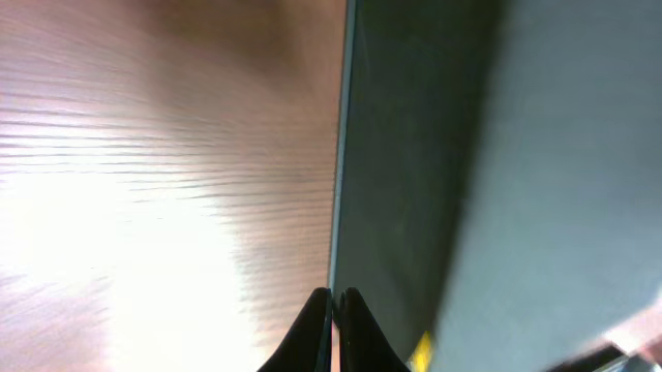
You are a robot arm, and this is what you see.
Operator: Measure the straight-line distance from the spot at pixel (154, 36) to the spot at pixel (181, 227). Give it in cm. No need to be exact. Write numbers in words.
Robot: eight centimetres
Operator: Distance of the spot at pixel (380, 80) from the lens in cm? No need to be exact. Write numbers in words.
Robot: sixteen centimetres
Operator: So how far is the spot at pixel (380, 80) from the spot at pixel (246, 341) in cm? No need to be exact. Write numbers in words.
Robot: sixteen centimetres
